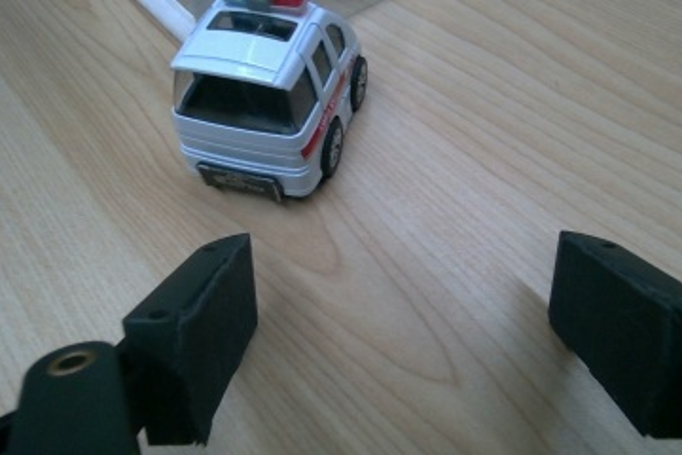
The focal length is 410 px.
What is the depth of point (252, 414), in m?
0.092
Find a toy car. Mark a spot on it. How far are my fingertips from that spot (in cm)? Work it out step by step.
Where the fingertips would meet: pixel (401, 259), depth ≈ 11.2 cm
Toy car: pixel (268, 63), depth ≈ 9.2 cm
Ahead = object depth − fingertip depth = 9.2 − 11.2 = -2.0 cm
Right of the fingertips ≈ -3.2 cm
Down from the fingertips ≈ -4.5 cm
Total distance = √(ahead² + right² + down²) = √((-2.0)² + (-3.2)² + (-4.5)²) = 5.9 cm
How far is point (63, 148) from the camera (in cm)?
12.9
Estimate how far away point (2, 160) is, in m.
0.127
